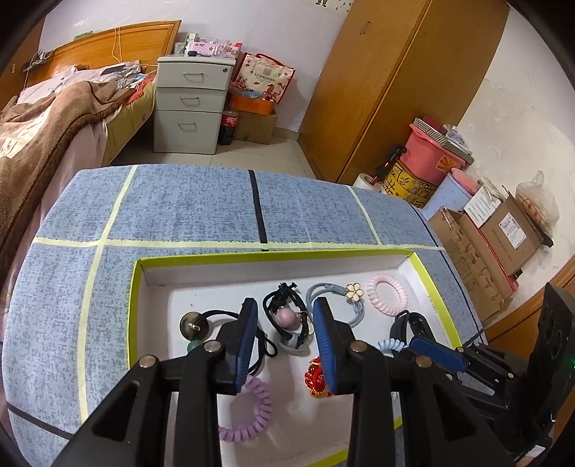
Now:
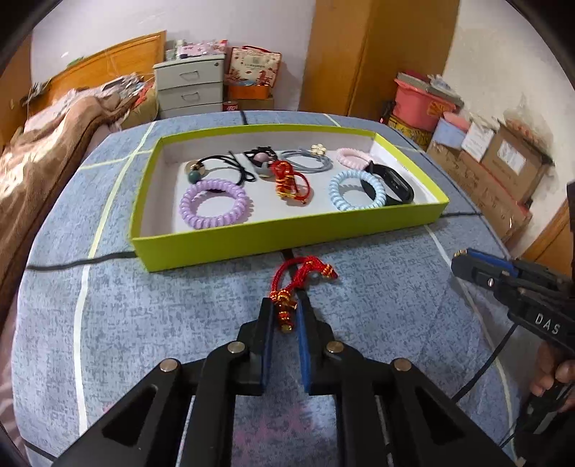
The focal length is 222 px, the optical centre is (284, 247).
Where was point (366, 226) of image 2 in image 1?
hidden
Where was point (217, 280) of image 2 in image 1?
out of view
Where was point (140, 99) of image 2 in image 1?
[136, 94]
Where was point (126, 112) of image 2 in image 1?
[117, 109]
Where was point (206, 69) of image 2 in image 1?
[213, 73]
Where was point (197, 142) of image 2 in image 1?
[195, 269]
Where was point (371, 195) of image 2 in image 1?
hidden
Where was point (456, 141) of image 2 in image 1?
[460, 203]
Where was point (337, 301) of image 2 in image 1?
out of view
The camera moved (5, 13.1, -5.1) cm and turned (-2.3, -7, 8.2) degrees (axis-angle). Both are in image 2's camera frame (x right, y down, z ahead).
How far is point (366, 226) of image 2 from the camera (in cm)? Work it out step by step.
Same point in image 1: hidden, so can't triangulate
Depth ≈ 16.0 cm
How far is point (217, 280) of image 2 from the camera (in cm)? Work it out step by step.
Same point in image 1: out of view, so can't triangulate
Depth ≈ 13.3 cm
